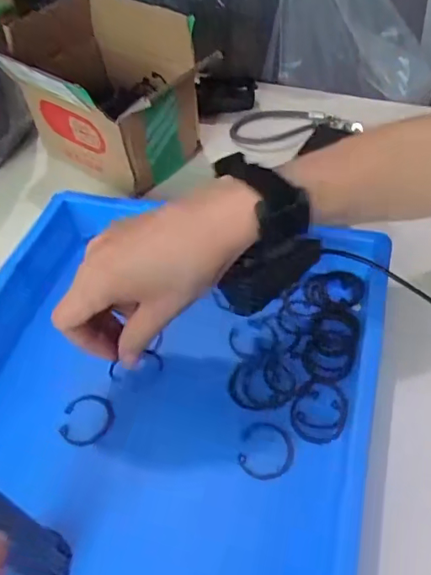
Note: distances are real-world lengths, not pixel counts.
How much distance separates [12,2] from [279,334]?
1.805 feet

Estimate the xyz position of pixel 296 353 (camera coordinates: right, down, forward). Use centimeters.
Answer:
(6.0, 4.8, 38.6)

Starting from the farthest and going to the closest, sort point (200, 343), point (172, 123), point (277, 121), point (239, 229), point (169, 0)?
point (169, 0), point (277, 121), point (172, 123), point (200, 343), point (239, 229)

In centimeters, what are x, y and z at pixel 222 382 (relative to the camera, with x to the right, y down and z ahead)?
(0.5, 6.7, 37.1)

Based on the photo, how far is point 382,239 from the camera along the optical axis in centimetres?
39.9

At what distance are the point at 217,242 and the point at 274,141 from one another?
31.6 centimetres

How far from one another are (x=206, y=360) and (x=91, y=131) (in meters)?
0.251

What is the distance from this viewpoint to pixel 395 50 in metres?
0.627

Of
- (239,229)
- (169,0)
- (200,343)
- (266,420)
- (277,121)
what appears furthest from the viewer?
(169,0)

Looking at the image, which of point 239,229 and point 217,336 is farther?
point 217,336

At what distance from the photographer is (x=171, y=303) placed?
304 millimetres

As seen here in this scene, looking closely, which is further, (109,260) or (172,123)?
(172,123)

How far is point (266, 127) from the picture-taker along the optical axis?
0.582m

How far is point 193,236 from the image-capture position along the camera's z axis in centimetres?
28.9

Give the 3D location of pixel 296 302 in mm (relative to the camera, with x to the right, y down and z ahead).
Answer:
(65, 12, 416)

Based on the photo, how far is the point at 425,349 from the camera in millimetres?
376

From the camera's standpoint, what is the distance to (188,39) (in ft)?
1.568

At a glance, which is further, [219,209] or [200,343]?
[200,343]

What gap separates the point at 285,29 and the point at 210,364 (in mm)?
441

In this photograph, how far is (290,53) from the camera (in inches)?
24.90

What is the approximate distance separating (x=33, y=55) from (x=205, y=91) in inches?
7.68

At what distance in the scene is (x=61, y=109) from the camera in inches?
19.61

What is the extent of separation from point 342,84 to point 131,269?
48.9 cm
